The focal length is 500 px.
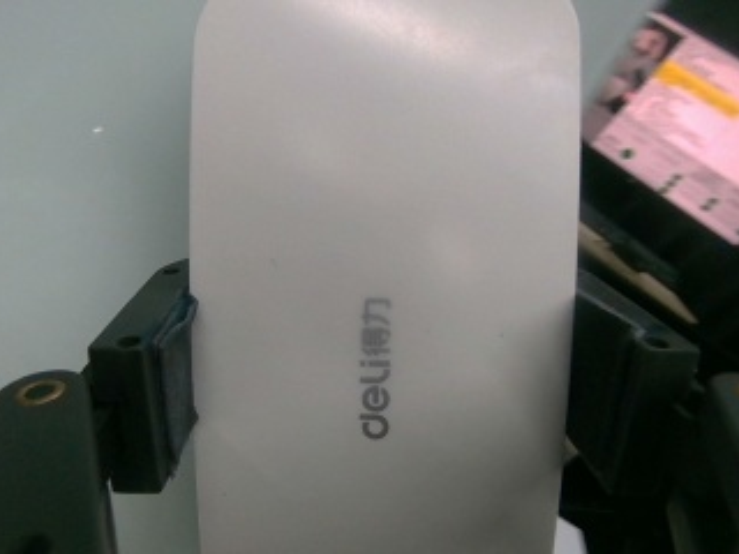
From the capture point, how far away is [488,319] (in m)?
0.09

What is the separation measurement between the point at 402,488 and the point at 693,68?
1547 mm

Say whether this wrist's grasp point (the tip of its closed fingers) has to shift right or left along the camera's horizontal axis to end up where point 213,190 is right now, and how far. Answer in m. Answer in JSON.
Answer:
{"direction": "left", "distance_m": 0.025}

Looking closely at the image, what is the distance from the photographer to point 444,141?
8.3cm

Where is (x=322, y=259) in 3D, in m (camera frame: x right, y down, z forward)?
(-0.008, -0.003, 0.084)

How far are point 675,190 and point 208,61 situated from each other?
60.36 inches

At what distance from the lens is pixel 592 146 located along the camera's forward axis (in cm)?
140.6

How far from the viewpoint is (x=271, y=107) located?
0.08m

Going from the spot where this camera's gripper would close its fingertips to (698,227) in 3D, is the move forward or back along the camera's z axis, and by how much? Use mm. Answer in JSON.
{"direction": "forward", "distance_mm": 1261}

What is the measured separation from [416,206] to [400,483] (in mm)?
48

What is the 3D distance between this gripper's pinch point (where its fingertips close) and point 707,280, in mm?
1561

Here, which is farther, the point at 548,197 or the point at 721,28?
the point at 721,28

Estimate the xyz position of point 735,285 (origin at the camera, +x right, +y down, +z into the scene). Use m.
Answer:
(0.942, 0.021, 1.375)

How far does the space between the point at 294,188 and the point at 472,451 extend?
0.05m

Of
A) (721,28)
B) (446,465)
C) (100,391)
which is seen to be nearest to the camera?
(100,391)

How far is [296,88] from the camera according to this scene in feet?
0.27

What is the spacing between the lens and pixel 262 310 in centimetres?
8.4

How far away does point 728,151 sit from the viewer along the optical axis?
1.31 metres

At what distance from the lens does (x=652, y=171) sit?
1.37m

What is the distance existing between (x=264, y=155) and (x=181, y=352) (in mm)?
35

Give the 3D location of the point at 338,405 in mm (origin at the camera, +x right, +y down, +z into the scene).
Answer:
(-6, 22, 86)

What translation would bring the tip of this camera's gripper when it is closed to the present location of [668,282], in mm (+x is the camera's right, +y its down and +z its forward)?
(759, 8, 1230)

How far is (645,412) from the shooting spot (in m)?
0.07

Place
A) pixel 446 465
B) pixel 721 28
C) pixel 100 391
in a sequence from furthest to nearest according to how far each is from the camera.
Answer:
pixel 721 28
pixel 446 465
pixel 100 391

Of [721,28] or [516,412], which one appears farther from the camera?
[721,28]

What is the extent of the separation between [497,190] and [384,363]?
0.03 metres
